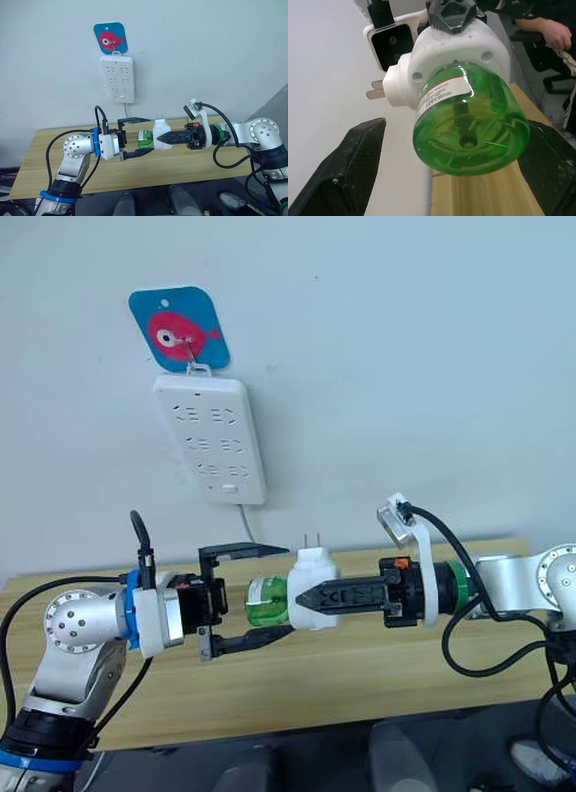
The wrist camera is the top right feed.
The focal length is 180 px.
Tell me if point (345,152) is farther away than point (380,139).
No.
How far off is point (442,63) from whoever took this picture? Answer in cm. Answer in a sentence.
The depth of point (442,63) is 9.1 cm.
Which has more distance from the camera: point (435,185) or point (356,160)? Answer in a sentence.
Comparing point (435,185) and point (356,160), the more distant object is point (435,185).
